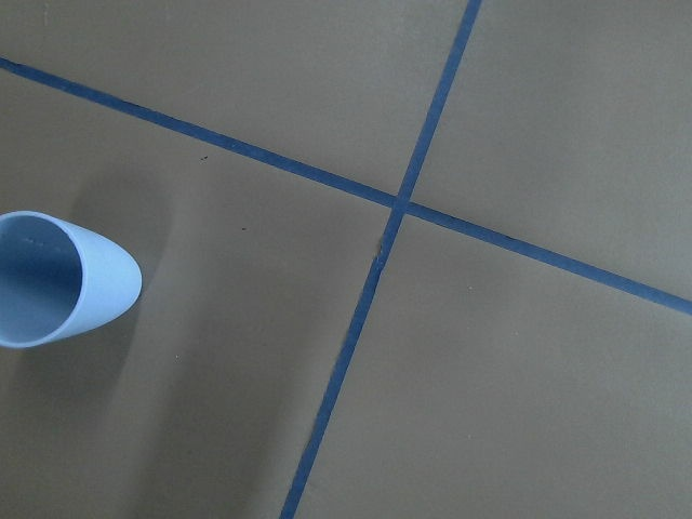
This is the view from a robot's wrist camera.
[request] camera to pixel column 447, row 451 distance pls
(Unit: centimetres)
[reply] 37.7 centimetres
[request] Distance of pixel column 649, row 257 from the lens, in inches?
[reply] 15.1 inches
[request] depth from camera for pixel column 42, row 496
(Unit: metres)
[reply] 0.380 metres
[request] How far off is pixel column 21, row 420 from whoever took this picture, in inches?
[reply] 15.1 inches
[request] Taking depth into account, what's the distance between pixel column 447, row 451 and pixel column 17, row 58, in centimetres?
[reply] 46.2 centimetres
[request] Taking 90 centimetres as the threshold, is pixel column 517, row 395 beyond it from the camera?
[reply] no
